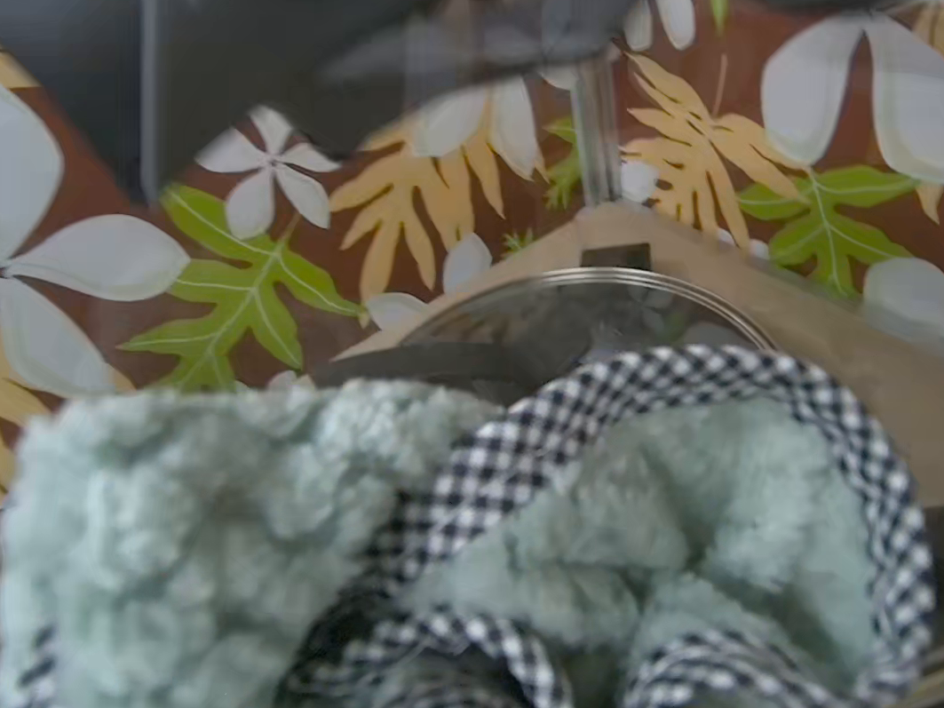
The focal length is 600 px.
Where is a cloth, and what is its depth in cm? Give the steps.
Pixel: (349, 523)
Edges: (1, 630), (927, 626)
Size in the image = √((927 − 1)² + (630 − 626)²) = 926 px
Real size ≈ 9.3 cm
Depth = focal length × real size ÷ size in the image = 600 × 9.3 ÷ 926 = 6.0 cm
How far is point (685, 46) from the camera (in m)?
0.600
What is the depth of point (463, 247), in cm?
73.4
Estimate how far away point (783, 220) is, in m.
0.602
